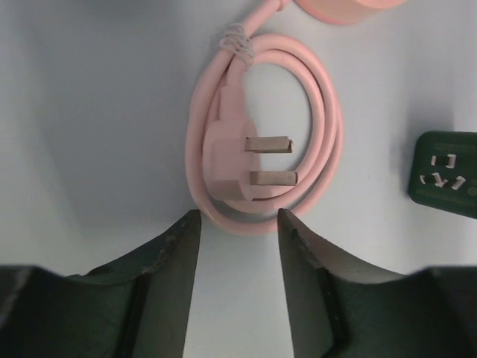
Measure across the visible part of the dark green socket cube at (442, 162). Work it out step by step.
Physical size ~ 5.6 cm
Endpoints: (442, 131), (442, 209)
Size in pixels = 209 - 131 = 78 px
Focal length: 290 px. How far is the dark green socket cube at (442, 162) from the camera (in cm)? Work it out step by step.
Depth = focal length * physical size / size in pixels = 290 * 5.6 / 78 = 20.8 cm
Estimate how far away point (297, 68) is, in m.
0.16
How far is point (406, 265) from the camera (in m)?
0.25
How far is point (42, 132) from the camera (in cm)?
11.3
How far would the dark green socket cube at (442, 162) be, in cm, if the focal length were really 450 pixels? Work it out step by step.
Depth = focal length * physical size / size in pixels = 450 * 5.6 / 78 = 32.3 cm
